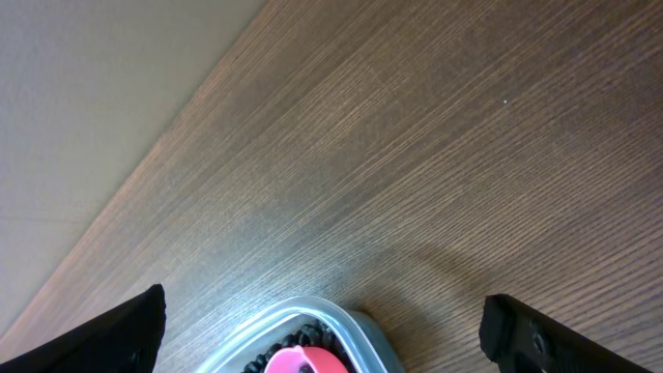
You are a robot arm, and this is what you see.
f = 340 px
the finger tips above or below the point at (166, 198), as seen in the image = below
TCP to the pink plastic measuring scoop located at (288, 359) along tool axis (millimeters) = 82
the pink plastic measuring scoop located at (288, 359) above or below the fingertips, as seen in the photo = below
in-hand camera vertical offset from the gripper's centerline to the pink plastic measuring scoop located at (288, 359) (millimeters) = 125 down
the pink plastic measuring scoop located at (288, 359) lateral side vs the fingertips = left
